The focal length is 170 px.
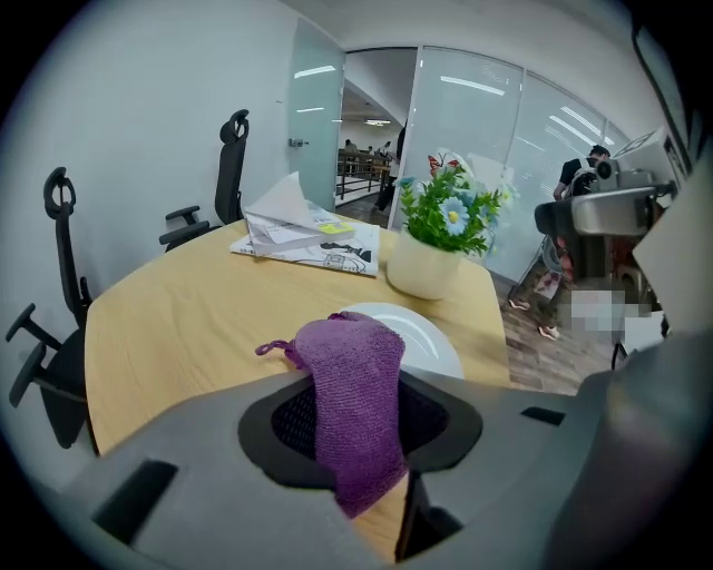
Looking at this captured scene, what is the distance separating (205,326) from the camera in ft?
0.493

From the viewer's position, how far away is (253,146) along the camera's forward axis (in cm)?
103.3

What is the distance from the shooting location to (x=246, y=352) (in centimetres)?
14.0

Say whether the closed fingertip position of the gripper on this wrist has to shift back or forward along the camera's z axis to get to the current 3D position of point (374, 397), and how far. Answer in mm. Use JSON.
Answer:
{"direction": "back", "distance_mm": 38}

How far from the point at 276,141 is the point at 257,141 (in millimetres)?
201

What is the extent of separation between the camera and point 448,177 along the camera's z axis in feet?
0.502

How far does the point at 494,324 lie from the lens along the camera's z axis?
0.688 feet

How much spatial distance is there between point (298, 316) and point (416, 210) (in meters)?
0.194

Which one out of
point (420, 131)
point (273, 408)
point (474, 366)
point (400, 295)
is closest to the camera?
point (273, 408)

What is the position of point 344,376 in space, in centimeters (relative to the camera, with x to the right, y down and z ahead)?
(-0.6, 4.6, 7.6)

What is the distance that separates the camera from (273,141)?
3.798 ft

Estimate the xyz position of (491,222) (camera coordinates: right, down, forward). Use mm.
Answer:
(174, -77, 175)

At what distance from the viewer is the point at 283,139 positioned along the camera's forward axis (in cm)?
122.6

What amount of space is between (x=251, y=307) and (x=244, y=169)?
5.011 ft

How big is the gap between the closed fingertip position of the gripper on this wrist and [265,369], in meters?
0.096

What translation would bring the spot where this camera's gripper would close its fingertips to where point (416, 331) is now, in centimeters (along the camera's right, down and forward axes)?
(6.0, 0.3, 7.1)

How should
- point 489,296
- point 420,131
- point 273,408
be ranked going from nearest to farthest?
1. point 273,408
2. point 489,296
3. point 420,131

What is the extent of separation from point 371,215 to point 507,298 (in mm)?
2439

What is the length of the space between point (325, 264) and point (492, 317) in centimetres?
27.7

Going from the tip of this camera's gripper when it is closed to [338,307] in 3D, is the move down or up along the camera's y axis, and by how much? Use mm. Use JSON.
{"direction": "up", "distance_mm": 22}

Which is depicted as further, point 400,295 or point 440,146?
point 440,146

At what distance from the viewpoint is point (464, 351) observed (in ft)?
0.564

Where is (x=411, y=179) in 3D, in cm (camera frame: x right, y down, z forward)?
(7.5, -13.9, 20.2)

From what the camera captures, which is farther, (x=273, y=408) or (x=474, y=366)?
(x=474, y=366)

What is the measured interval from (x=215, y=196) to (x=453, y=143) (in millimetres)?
2245

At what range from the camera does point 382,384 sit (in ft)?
0.251

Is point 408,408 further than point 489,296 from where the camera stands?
No
